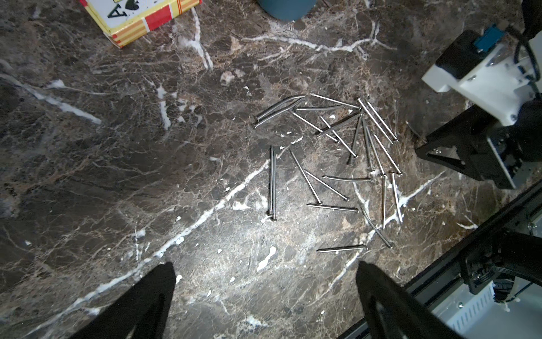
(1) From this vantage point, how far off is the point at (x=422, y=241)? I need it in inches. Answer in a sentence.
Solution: The depth of the point at (x=422, y=241) is 11.6 in.
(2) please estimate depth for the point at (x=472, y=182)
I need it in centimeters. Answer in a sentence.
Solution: The point at (x=472, y=182) lies at roughly 33.1 cm from the camera.
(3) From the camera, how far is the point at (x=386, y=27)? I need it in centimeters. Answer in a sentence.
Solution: From the viewpoint of this photo, the point at (x=386, y=27) is 27.1 cm away.
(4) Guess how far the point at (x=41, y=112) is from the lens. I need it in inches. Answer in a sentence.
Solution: From the viewpoint of this photo, the point at (x=41, y=112) is 6.2 in away.
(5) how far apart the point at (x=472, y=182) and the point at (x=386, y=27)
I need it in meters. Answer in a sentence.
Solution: A string stretched from the point at (x=472, y=182) to the point at (x=386, y=27) would measure 0.290 m.
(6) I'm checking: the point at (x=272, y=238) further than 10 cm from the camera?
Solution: Yes.
